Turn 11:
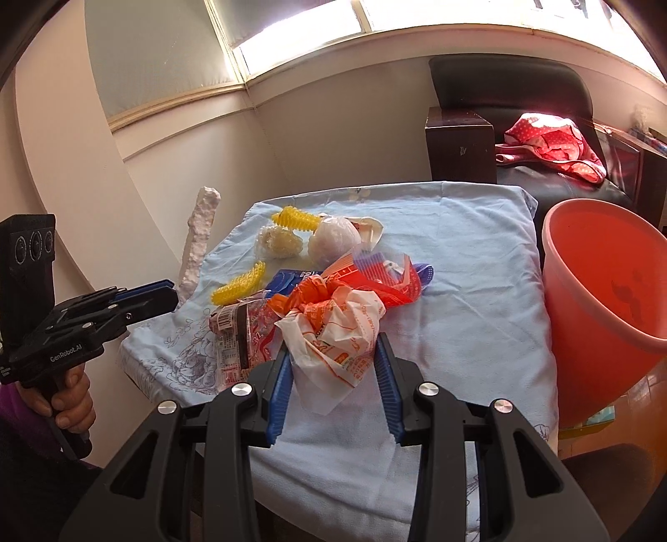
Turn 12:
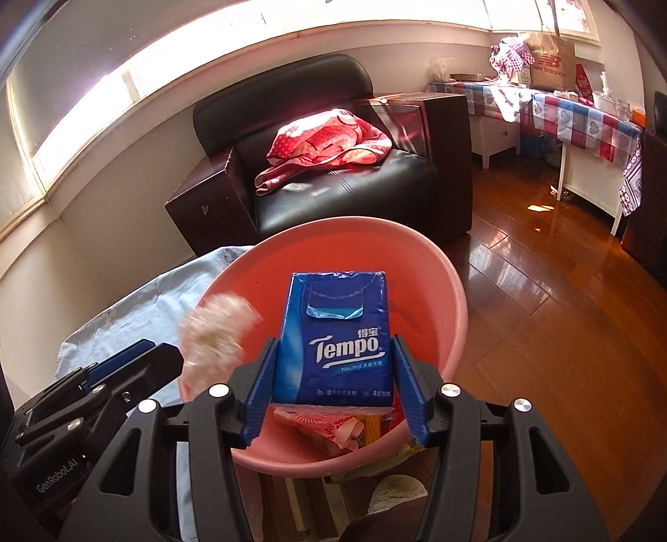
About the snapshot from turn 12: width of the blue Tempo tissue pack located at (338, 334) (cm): 5
